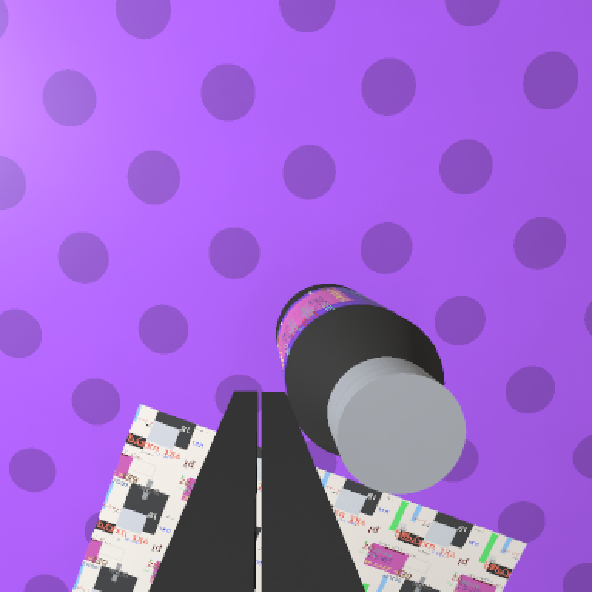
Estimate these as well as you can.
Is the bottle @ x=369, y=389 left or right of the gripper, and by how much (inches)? 1.0 inches to the right.
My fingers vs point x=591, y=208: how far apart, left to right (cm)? 15.0 centimetres to the right.
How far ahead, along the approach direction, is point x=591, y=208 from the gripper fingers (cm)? Approximately 8.8 centimetres.
